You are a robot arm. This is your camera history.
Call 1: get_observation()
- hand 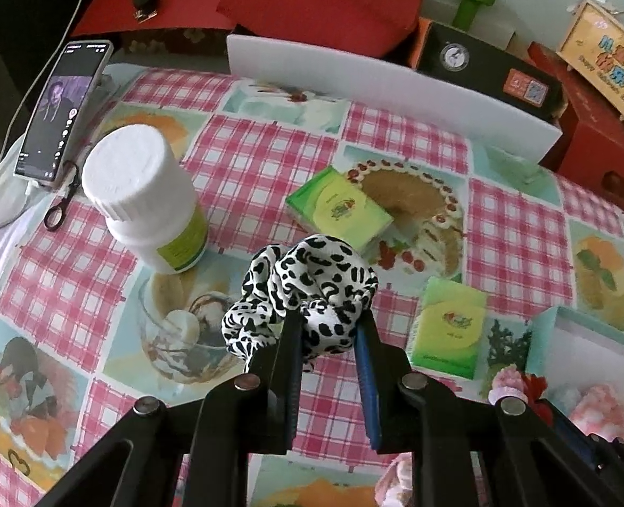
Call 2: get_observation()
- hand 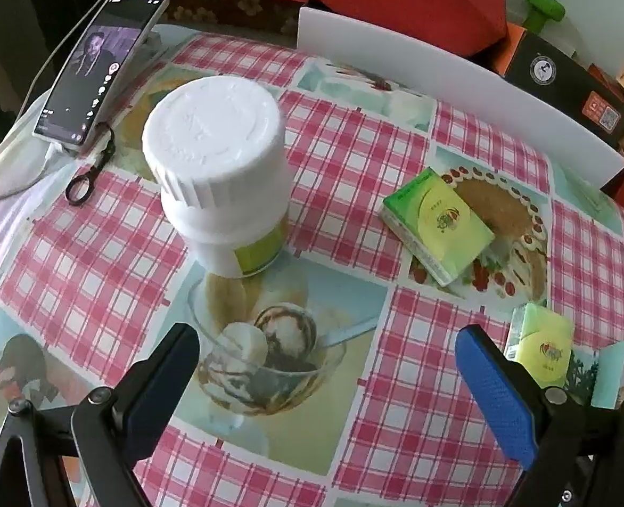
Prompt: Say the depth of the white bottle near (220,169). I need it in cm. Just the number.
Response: 9.3

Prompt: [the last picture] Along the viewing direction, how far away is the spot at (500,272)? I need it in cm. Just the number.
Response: 19.7

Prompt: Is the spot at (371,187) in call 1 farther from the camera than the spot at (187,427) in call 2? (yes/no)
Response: Yes

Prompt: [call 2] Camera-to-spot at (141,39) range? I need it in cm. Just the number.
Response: 20.3

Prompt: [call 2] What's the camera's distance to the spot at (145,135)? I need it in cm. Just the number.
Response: 9.5

